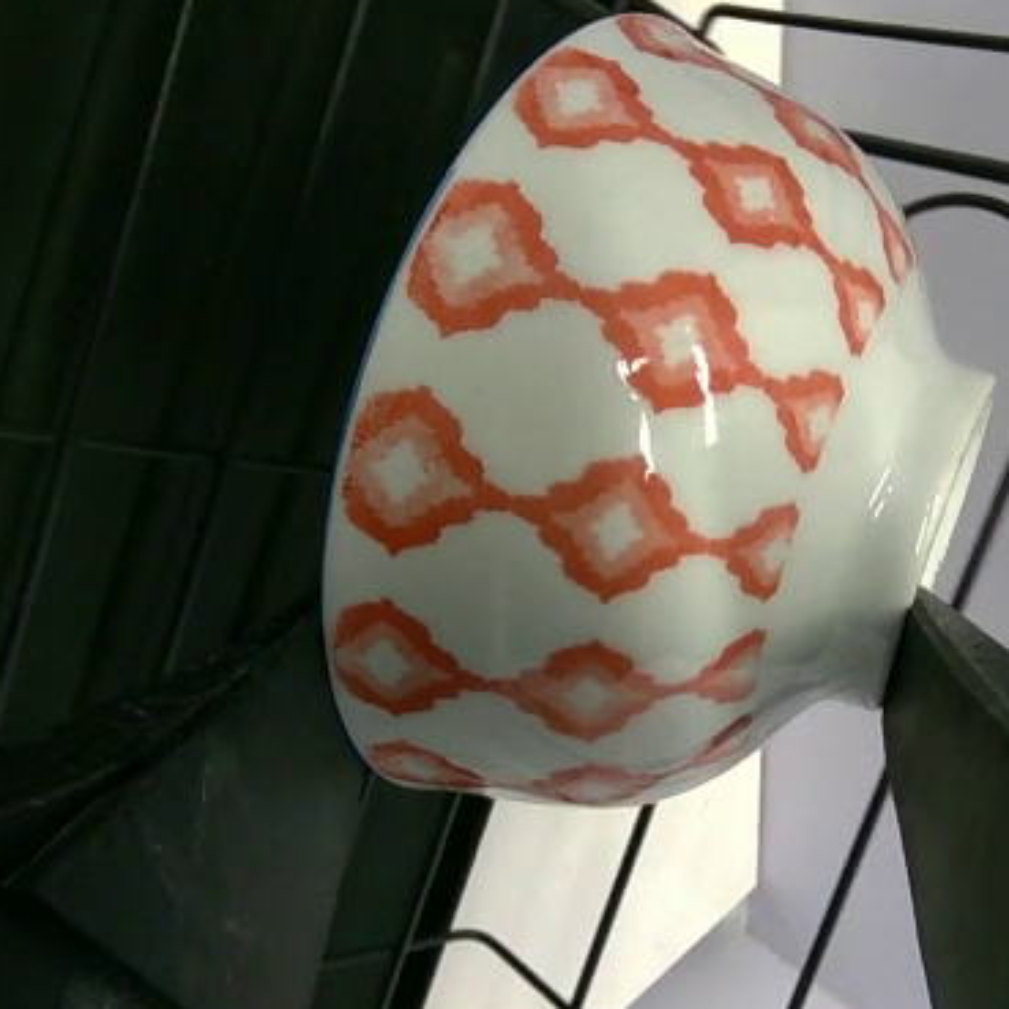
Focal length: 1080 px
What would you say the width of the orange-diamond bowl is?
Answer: About 2.8 inches
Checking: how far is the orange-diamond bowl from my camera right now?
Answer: About 4.2 inches
